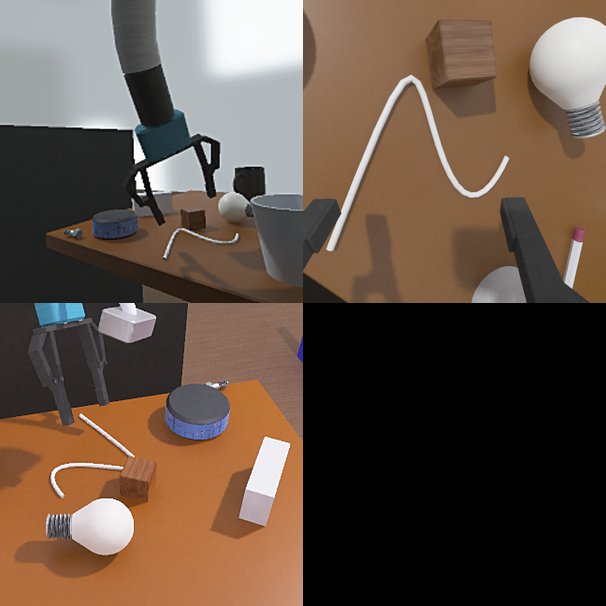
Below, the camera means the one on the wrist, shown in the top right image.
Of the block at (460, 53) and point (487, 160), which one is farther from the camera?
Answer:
point (487, 160)
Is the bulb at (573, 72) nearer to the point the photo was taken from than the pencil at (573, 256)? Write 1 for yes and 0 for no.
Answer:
1
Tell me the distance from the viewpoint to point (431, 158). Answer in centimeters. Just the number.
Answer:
16.7
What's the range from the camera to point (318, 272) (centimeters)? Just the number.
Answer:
14.8
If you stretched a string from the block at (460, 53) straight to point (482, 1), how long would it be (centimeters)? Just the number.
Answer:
7.0
